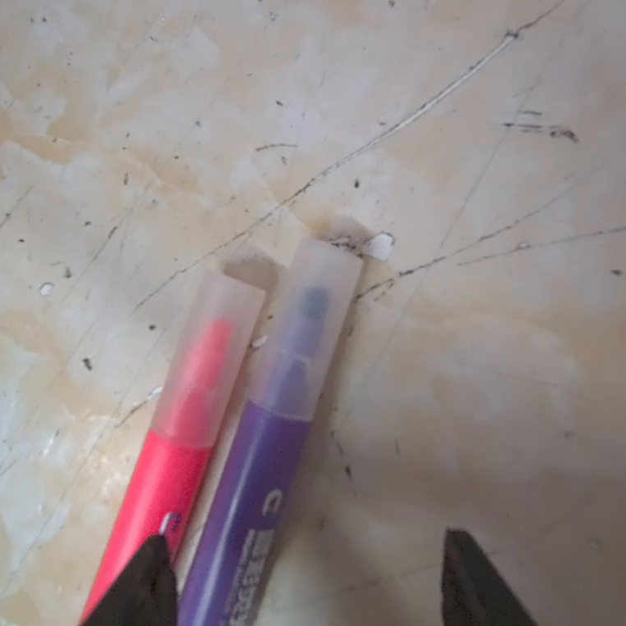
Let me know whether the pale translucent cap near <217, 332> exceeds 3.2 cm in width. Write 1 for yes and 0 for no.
0
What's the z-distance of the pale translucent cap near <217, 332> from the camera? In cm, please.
12.7 cm
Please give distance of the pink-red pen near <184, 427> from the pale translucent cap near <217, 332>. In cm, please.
2.1 cm
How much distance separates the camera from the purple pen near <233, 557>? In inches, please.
4.6 in
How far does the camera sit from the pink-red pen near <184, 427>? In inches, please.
4.8 in
